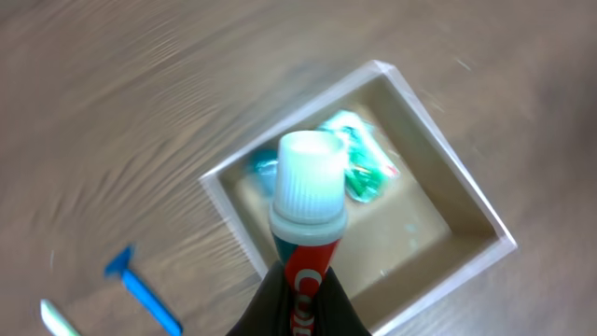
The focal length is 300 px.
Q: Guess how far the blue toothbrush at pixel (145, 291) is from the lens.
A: 33.4 centimetres
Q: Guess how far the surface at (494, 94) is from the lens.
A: 36.3 centimetres
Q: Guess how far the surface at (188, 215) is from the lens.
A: 35.5 centimetres
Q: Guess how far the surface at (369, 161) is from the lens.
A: 32.4 centimetres
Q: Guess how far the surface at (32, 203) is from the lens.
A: 36.2 centimetres
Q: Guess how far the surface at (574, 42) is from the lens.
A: 36.8 centimetres
